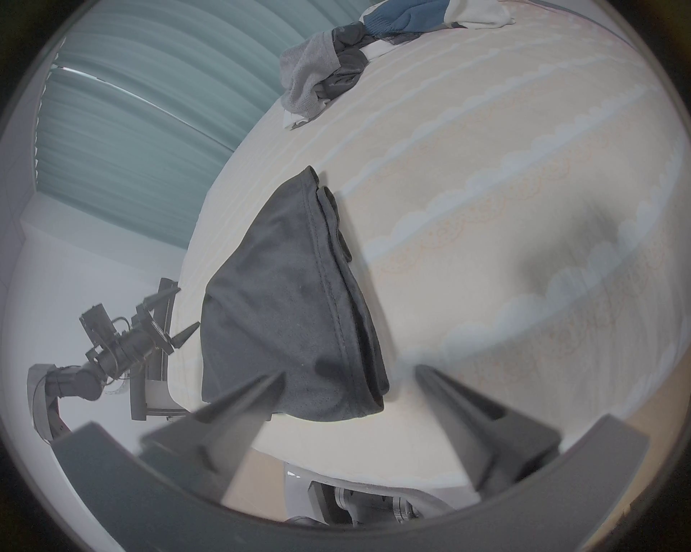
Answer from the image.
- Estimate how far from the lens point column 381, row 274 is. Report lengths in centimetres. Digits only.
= 11.8
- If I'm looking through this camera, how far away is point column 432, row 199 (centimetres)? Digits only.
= 10.9
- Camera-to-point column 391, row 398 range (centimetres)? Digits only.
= 9.2
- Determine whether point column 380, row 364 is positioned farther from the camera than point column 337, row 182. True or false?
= false
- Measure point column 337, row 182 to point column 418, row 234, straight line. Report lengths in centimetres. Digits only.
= 10.9
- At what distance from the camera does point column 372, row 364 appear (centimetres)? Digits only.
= 10.2
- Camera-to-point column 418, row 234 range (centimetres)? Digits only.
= 10.9
